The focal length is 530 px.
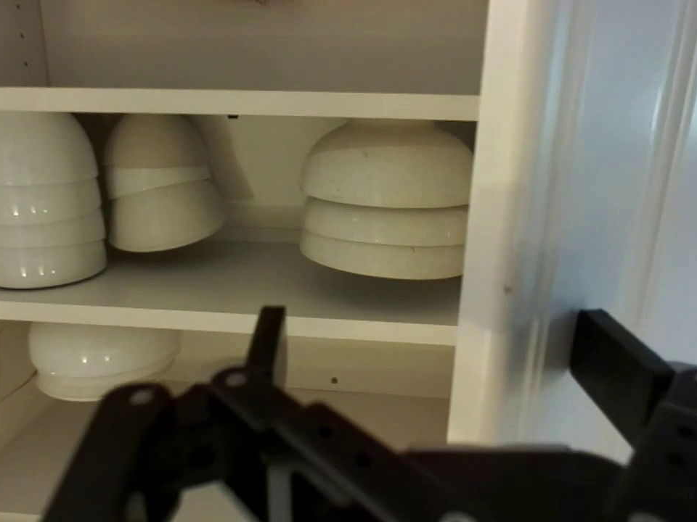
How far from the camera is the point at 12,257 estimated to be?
50.8 centimetres

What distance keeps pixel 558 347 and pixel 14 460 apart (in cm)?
66.8

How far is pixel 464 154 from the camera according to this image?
493 mm

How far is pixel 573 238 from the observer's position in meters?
0.147

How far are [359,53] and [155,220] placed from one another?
0.324 meters

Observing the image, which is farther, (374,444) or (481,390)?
(481,390)

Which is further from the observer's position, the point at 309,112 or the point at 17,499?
the point at 17,499

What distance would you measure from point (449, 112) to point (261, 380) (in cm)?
36.7

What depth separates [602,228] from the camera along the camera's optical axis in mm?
156

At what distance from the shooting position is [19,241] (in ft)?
1.655

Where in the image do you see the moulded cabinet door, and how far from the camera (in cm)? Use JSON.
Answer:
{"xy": [634, 217], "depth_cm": 16.7}

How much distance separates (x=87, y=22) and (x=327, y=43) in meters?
0.305

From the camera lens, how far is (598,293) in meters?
0.162

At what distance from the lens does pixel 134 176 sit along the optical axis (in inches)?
22.61

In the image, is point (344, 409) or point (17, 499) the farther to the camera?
point (344, 409)

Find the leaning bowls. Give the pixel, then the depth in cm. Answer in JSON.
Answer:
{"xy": [162, 194], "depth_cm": 57.8}

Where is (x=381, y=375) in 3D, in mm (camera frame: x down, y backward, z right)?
(168, -782, 48)

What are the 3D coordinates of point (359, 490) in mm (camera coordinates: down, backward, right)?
(33, -77, 1)

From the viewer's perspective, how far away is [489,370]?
14.0cm
